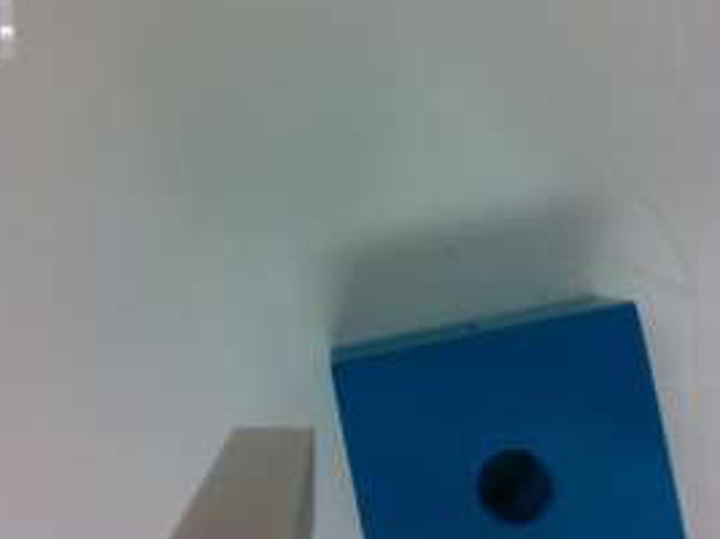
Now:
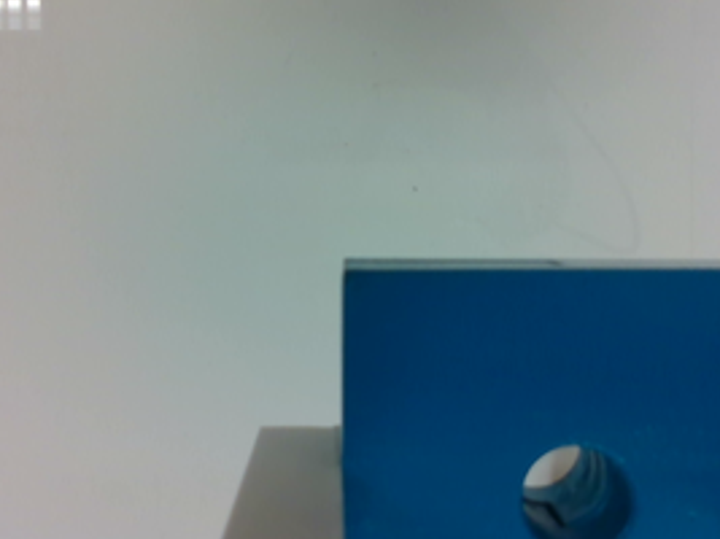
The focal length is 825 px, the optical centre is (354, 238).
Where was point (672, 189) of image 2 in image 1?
[679, 214]
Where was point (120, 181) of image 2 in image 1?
[100, 216]
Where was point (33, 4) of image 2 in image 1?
[6, 32]
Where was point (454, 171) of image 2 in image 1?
[451, 198]
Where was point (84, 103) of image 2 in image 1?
[62, 135]
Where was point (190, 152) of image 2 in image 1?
[174, 184]
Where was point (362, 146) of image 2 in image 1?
[355, 175]
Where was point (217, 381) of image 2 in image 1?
[205, 425]
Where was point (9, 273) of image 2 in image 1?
out of view
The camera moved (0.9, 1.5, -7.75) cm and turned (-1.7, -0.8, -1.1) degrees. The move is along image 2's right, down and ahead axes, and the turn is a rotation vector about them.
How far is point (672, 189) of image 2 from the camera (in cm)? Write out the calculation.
Same point in image 1: (679, 214)
Lens distortion: small
Corrected for the turn = (679, 214) rotated by (1.7, 0.8, 1.1) degrees = (693, 196)
Shift in x = 693 - 672 = 21 px
Pixels from centre = 693 - 354 = 339 px
Depth = (focal length · move right - pixels from centre · move ahead) / shift = (825 · 0.9 - 339 · (-7.75)) / 21 = (742.5 - (-2627.25)) / 21 = 3369.75 / 21 = 160.5 cm
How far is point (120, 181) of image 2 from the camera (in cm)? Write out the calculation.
Same point in image 1: (100, 216)
Lens distortion: small
Corrected for the turn = (100, 216) rotated by (1.7, 0.8, 1.1) degrees = (113, 187)
Shift in x = 113 - 120 = -7 px, too small to triangulate
Depth by eye ≈ 161.2 cm
